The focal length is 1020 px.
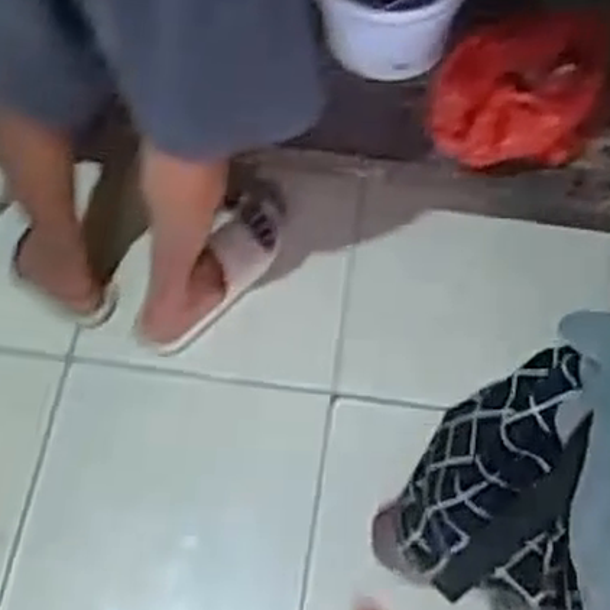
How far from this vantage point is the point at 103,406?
5.111 ft

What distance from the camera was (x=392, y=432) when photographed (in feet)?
5.123

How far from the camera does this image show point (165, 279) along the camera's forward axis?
158.4 centimetres

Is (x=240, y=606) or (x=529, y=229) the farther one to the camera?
(x=529, y=229)

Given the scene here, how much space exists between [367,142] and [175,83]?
0.475 metres

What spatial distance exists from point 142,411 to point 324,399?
0.268m

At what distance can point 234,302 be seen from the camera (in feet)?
5.295

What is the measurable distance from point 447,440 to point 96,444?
0.857 metres

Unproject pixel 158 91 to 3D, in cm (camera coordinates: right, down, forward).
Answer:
(-15.6, -22.6, 107.0)

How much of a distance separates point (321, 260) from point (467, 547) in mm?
930

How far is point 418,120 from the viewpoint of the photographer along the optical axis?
58.33 inches

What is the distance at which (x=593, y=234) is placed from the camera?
167.4cm

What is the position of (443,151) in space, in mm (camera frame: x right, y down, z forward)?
(193, -215, 1406)

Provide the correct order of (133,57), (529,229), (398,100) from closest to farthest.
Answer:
(133,57)
(398,100)
(529,229)

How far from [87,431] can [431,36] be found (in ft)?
2.494

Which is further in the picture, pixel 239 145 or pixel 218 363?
pixel 218 363

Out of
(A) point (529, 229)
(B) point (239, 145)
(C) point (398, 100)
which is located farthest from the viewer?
(A) point (529, 229)

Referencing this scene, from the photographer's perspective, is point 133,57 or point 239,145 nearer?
point 133,57

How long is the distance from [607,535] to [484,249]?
4.098 ft

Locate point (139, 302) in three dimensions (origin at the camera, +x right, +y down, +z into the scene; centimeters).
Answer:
(-25.1, -0.8, 159.2)

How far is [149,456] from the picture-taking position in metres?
1.540

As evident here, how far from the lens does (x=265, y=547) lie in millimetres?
1502

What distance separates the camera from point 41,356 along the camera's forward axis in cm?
159.8
